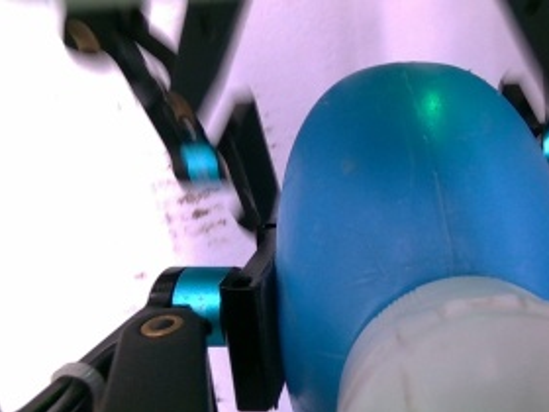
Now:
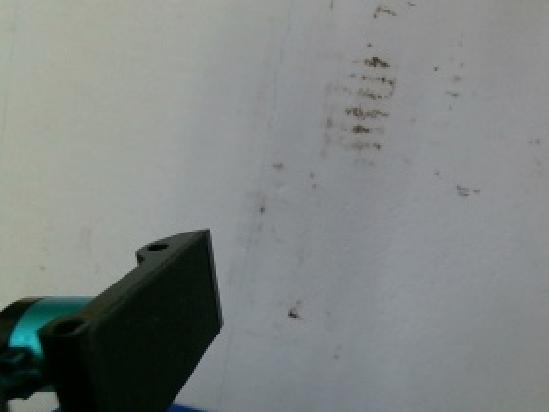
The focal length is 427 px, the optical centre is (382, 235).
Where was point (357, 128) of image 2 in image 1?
[196, 213]
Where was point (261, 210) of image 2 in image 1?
hidden
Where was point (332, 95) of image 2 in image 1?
[159, 192]
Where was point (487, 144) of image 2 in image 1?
hidden
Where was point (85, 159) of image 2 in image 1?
out of view
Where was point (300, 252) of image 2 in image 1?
hidden
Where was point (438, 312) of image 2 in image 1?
hidden
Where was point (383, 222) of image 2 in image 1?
hidden
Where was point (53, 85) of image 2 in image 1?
out of view
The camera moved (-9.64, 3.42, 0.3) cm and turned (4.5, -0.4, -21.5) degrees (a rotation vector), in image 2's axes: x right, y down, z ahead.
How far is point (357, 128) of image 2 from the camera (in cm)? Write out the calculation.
Match in image 1: (196, 213)
Lens distortion: small
With the camera's turn undone = (196, 213) rotated by (-4.5, 0.4, 21.5) degrees = (215, 180)
Shift in x = 215 − 357 = -142 px
Pixels from centre = 215 − 382 = -167 px
Depth = (focal length × move right − pixels from centre × move ahead) / shift = (427 × (-9.64) − (-167) × 0.3) / (-142) = (-4116.28 − (-50.1)) / (-142) = -4066.18 / (-142) = 28.6 cm
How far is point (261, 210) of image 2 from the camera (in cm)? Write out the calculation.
Match in image 1: hidden, so can't triangulate
Depth ≈ 29.1 cm
